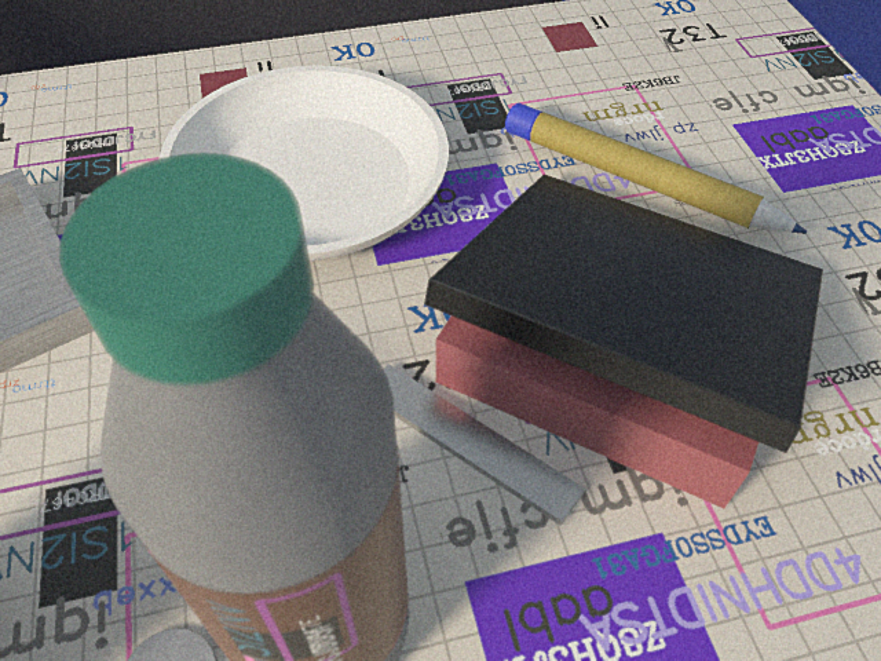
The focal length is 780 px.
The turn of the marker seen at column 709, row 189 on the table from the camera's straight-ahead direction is 58 deg.
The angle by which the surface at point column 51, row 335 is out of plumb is 0 deg.
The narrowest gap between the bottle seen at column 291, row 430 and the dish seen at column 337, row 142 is 10 cm.
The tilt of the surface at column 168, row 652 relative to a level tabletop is 0 deg.
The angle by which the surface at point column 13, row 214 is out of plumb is 90 deg.
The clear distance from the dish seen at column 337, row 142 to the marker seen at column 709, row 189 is 3 cm.
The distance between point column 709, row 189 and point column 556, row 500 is 15 cm.
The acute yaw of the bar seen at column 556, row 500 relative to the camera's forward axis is 54 deg.
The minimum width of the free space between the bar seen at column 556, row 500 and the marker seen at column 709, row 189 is 13 cm.
